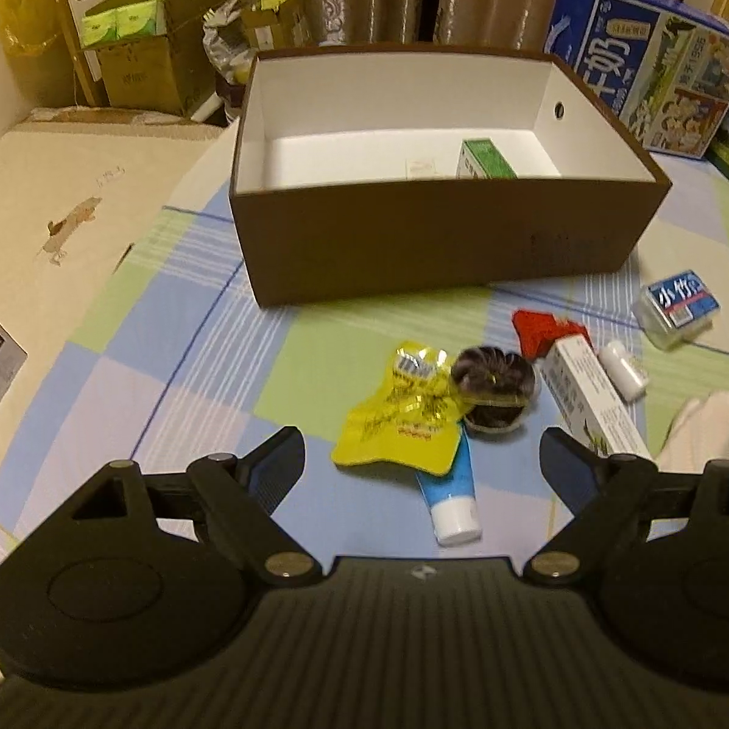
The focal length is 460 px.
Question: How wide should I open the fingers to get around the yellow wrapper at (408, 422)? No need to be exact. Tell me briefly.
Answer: A grasp on the yellow wrapper at (408, 422) requires a jaw opening of about 0.07 metres.

